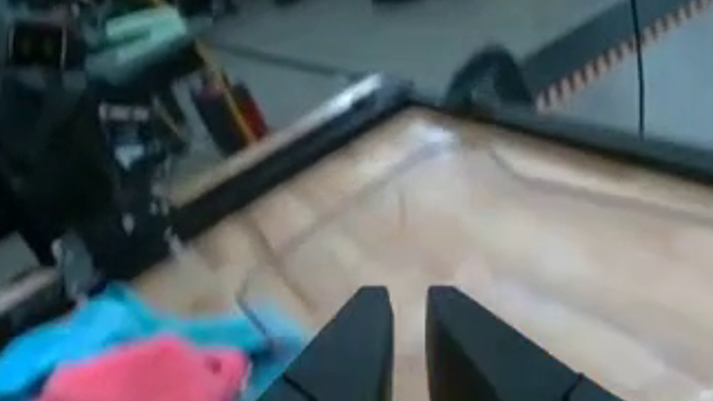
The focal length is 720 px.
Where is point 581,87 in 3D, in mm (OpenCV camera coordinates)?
(866, -436, 2775)

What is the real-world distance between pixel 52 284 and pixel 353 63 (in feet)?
12.006

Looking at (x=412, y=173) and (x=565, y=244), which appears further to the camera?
(x=412, y=173)

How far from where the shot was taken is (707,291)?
1.327 ft

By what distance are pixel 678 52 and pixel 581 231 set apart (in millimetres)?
2506

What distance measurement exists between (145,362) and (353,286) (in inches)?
6.91

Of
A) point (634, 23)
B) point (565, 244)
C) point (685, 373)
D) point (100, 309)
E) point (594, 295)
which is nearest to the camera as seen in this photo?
point (685, 373)

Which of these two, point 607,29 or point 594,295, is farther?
point 607,29

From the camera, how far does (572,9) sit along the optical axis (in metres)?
3.552

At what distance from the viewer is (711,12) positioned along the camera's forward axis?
113.70 inches

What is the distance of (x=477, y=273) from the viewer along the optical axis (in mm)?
500

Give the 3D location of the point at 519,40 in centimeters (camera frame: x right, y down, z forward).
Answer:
(78.9, -77.4, 348.8)

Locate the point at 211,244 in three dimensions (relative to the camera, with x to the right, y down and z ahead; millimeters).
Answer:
(-148, 45, 730)

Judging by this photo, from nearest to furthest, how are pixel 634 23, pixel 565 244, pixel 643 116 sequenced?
1. pixel 565 244
2. pixel 643 116
3. pixel 634 23

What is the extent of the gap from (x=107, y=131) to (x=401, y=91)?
0.351m

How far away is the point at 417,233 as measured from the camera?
57.7cm

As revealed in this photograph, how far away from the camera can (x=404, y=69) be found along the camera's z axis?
386.5 centimetres

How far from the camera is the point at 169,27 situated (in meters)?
1.151

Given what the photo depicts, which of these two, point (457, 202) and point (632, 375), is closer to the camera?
point (632, 375)

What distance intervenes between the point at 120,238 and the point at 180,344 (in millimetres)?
330

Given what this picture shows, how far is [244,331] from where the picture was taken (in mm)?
507

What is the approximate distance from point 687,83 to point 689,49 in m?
0.285

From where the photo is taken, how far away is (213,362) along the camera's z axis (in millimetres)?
438
